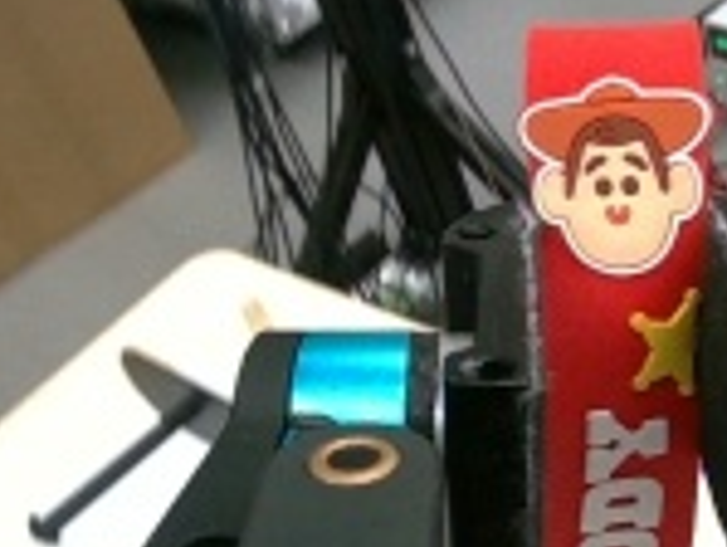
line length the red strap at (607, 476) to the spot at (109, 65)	1.855 meters
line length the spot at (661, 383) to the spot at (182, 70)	2.277 meters
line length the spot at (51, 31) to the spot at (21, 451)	1.349 meters
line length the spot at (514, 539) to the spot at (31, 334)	1.760 meters
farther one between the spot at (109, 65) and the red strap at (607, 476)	the spot at (109, 65)
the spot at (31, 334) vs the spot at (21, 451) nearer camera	the spot at (21, 451)
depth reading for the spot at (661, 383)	0.108 meters
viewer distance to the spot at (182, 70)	2.305 meters
